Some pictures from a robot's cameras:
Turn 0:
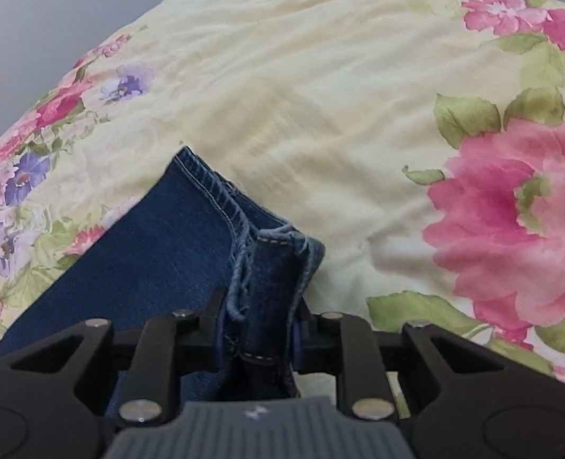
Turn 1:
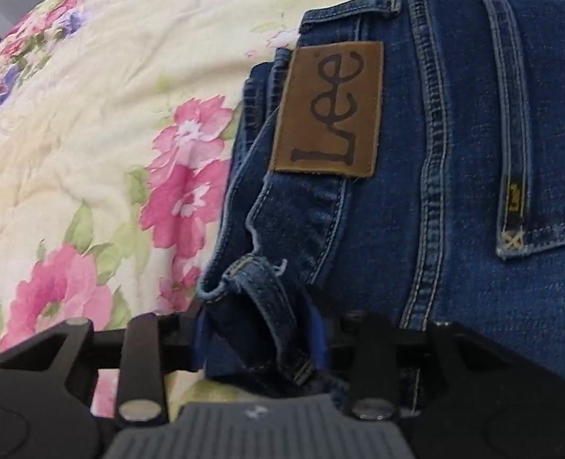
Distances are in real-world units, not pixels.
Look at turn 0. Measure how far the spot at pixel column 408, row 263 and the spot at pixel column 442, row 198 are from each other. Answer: 4.2cm
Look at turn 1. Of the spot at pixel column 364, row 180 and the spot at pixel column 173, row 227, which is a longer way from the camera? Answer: the spot at pixel column 173, row 227
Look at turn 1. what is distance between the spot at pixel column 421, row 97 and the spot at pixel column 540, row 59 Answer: 6.5cm
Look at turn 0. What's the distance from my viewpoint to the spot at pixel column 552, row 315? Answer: 15.6cm
